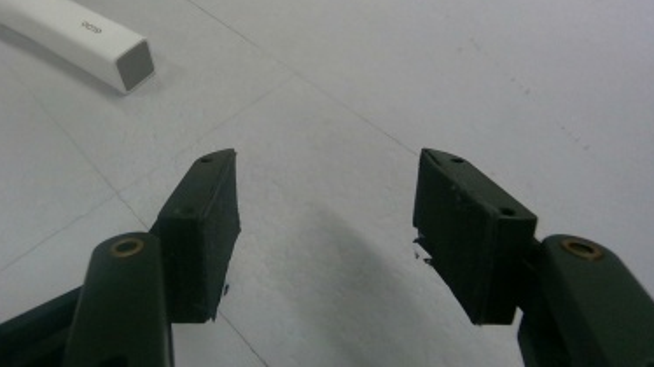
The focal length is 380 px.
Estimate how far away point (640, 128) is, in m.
0.17
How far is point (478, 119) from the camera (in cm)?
16.5
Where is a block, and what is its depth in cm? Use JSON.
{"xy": [63, 27], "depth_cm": 15.6}
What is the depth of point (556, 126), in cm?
16.6
